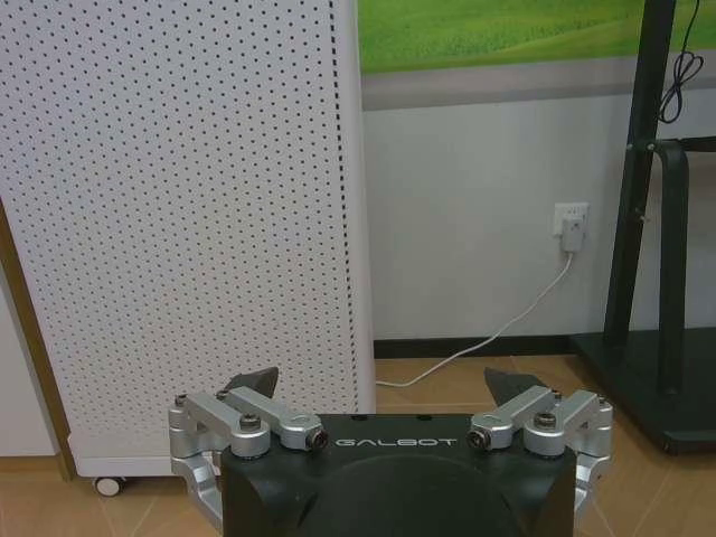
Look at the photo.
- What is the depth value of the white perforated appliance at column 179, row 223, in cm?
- Estimated at 66.2 cm.
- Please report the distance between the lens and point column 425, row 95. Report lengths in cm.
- Roughly 107.2 cm from the viewpoint.
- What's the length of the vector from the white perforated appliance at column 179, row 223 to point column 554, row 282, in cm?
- Approximately 96.7 cm.
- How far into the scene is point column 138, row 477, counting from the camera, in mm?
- Maybe 880 mm.
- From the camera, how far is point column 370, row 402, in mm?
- It's 765 mm away.
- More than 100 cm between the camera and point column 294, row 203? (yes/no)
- No.
